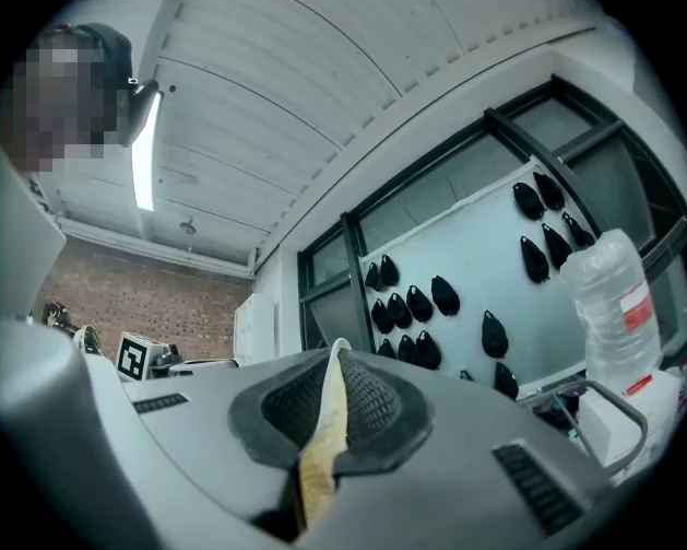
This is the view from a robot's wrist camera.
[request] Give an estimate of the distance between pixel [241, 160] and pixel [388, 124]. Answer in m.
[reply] Around 1.40 metres
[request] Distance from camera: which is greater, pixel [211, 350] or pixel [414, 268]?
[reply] Pixel [211, 350]
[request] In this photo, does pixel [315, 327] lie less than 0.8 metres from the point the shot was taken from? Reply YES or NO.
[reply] NO
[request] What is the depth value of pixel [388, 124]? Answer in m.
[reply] Around 1.06 metres
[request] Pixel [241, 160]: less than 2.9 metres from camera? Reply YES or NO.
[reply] YES
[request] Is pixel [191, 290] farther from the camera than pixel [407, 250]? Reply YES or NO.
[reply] YES
